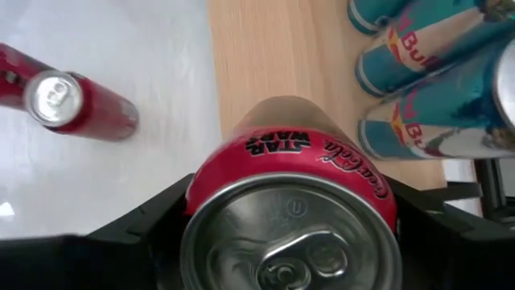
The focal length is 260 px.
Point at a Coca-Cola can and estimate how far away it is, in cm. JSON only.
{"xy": [77, 109], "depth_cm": 25.9}
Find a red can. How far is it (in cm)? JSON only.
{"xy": [20, 67], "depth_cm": 27.6}
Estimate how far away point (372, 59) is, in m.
0.216
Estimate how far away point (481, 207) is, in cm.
38.8
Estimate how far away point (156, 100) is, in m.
0.393
